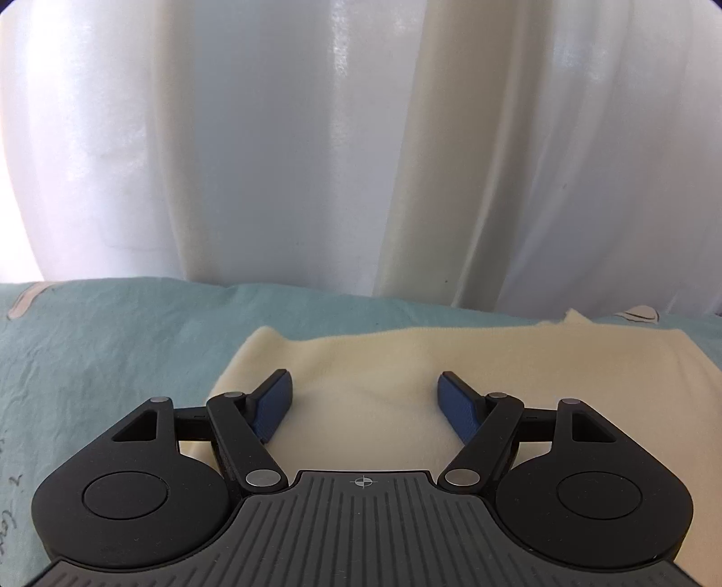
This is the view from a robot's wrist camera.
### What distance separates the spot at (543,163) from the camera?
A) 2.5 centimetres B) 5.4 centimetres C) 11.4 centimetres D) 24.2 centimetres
D

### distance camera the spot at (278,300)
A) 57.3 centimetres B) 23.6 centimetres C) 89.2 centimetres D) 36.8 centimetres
B

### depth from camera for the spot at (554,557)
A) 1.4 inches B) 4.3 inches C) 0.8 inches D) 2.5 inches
A

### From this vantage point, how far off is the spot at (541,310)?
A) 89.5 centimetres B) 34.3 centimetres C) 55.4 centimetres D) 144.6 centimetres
B

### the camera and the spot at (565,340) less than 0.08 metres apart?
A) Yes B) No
B

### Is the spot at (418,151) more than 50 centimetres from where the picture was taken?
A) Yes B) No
B

